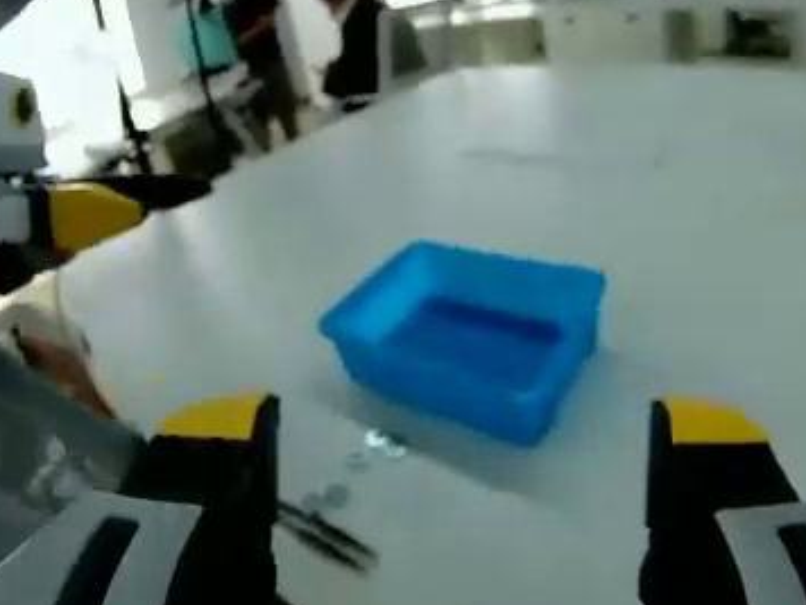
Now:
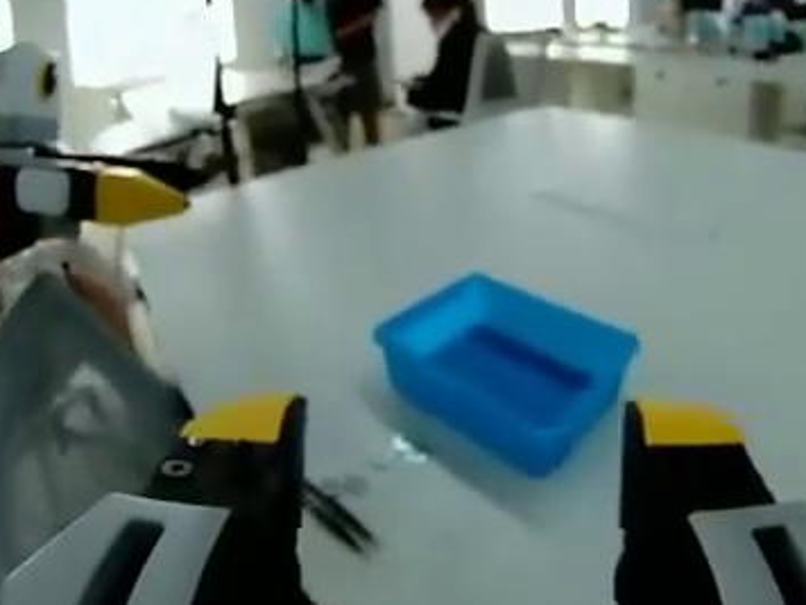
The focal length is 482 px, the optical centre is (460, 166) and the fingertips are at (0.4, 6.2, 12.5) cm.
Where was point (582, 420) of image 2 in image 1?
[563, 375]
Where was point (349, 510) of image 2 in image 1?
[335, 524]
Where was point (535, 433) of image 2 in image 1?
[515, 400]
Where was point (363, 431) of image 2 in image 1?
[331, 432]
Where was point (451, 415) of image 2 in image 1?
[421, 398]
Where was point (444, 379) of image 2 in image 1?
[406, 360]
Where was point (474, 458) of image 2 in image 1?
[455, 440]
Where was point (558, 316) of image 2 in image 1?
[513, 269]
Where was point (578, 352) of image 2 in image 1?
[542, 302]
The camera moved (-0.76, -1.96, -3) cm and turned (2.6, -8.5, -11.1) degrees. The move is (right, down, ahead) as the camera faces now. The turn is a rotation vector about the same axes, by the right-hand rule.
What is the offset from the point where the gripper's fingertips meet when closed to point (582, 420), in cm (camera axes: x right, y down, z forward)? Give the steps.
Match in image 1: (563, 375)
Lens distortion: too large to triangulate
Depth by eye ≈ 27.0 cm
Right of the camera ≈ 7.8 cm
Down from the camera ≈ 16.2 cm
From the fingertips = (right, down, depth) - fingertips = (7.8, 16.2, 27.0) - (0.4, 6.2, 12.5) = (7.4, 10.0, 14.5) cm
Would closing now pinch that exact spot? no
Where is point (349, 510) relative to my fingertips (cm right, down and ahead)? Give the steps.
Match in image 1: (335, 524)
Lens distortion: too large to triangulate
Depth by eye ≈ 24.1 cm
Right of the camera ≈ -7.0 cm
Down from the camera ≈ 21.7 cm
From the fingertips = (right, down, depth) - fingertips = (-7.0, 21.7, 24.1) - (0.4, 6.2, 12.5) = (-7.4, 15.5, 11.6) cm
Would closing now pinch that exact spot? no
